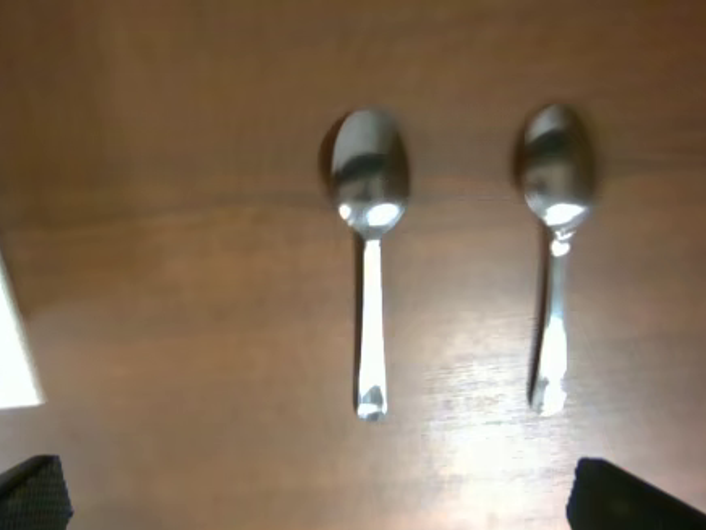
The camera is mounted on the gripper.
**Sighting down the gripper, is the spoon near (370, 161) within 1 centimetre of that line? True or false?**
false

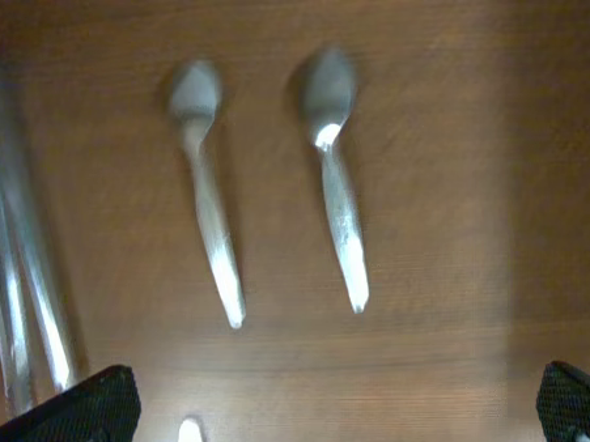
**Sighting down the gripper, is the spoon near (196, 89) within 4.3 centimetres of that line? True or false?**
false

